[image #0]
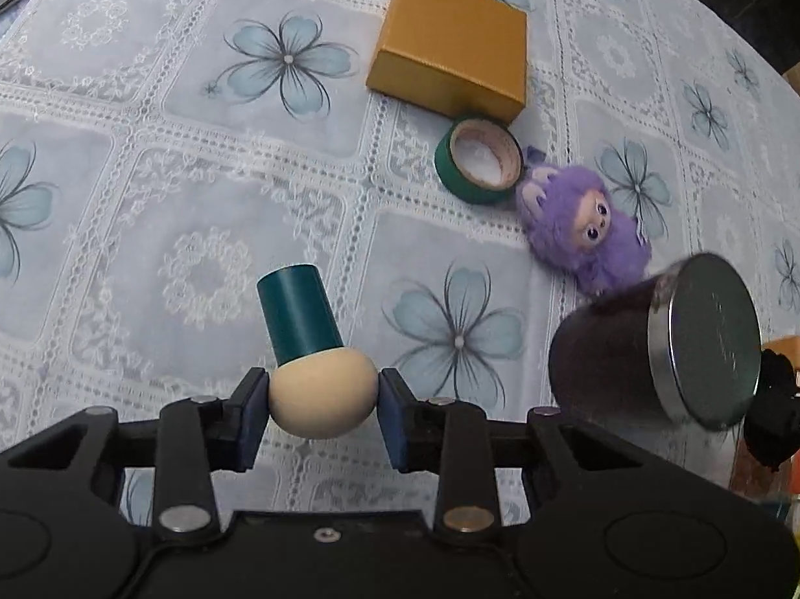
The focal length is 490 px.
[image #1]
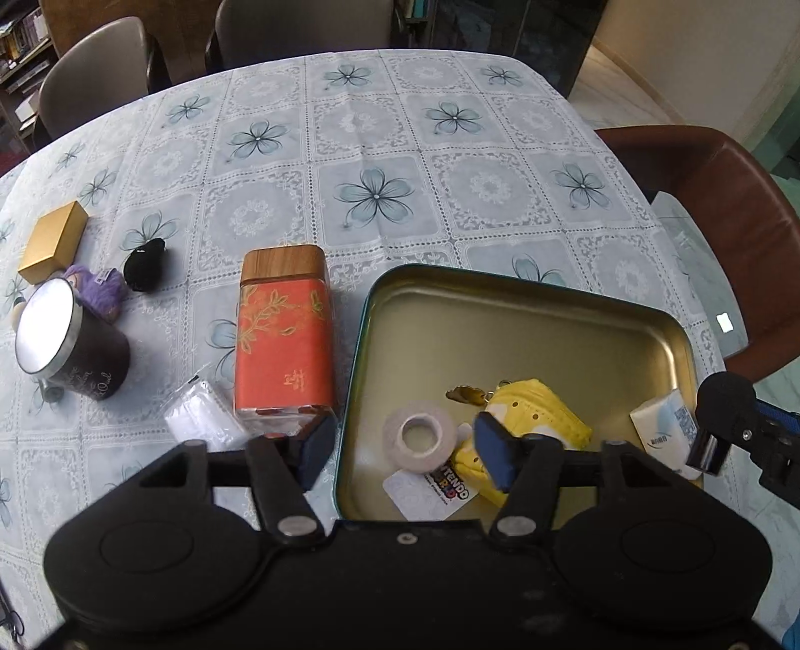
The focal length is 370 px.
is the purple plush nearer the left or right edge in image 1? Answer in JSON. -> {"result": "left"}
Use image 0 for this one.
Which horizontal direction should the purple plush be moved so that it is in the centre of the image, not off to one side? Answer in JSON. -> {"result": "left"}
